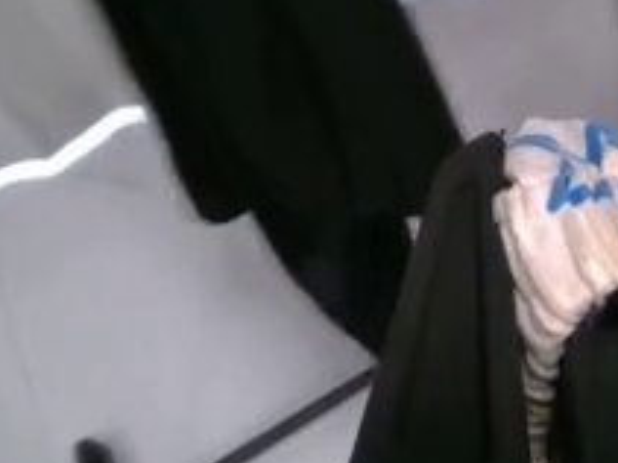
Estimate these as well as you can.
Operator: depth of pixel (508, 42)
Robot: About 1.493m.
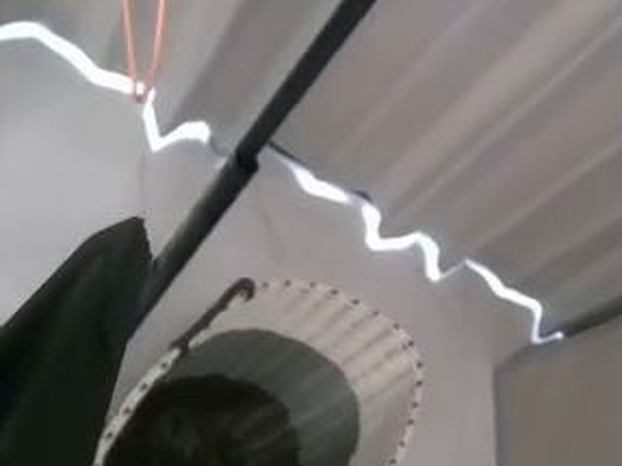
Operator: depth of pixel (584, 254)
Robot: About 1.743m.
